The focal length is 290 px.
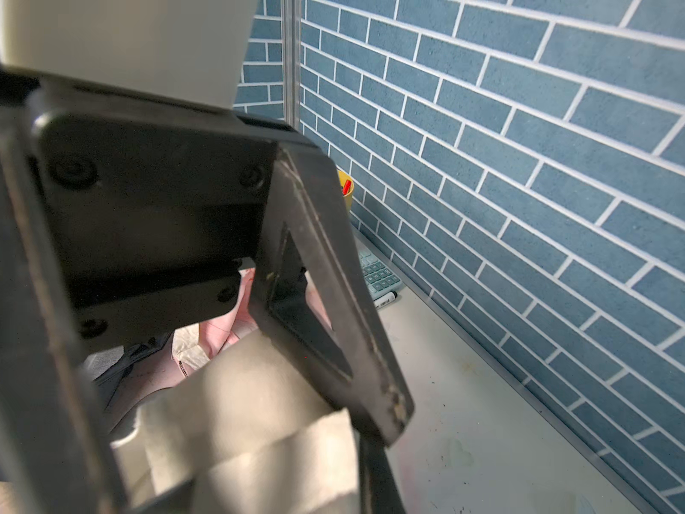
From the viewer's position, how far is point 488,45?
382mm

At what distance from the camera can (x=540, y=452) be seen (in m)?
0.401

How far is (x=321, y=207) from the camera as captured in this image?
0.077m

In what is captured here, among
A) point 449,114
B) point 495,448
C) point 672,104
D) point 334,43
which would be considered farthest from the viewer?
point 334,43

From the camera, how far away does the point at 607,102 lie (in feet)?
1.007

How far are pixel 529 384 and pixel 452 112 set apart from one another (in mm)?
439

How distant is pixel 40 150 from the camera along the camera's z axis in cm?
5.5

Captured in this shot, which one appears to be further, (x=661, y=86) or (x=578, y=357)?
(x=578, y=357)

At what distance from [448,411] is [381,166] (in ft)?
1.440

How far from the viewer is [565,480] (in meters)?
0.380

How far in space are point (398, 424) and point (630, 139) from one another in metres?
0.403

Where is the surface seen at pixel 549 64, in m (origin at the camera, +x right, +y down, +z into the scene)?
(0.242, -0.209, 0.337)

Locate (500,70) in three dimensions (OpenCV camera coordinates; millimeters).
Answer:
(207, -227, 380)

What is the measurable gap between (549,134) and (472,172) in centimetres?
11.0

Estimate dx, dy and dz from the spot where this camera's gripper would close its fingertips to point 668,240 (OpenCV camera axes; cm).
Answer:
(34.4, -7.0, 20.4)

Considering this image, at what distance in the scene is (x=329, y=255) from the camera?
74 millimetres

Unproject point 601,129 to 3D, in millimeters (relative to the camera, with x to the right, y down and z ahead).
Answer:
(288, -131, 317)

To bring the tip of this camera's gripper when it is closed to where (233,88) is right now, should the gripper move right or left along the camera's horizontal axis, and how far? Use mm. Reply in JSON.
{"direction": "left", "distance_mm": 34}

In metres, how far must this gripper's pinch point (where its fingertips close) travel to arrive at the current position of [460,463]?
0.389

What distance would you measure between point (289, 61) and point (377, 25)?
293mm

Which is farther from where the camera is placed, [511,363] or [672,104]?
[511,363]

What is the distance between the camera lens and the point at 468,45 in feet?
1.317

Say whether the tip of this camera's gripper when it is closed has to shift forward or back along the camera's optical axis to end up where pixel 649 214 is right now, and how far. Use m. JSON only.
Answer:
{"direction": "forward", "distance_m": 0.210}

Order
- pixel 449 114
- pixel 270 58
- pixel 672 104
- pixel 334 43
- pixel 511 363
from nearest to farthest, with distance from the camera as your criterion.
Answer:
pixel 672 104
pixel 449 114
pixel 511 363
pixel 334 43
pixel 270 58

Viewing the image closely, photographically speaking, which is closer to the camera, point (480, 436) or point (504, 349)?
point (480, 436)

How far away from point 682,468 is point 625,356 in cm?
13.9

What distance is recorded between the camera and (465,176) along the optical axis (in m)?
0.462
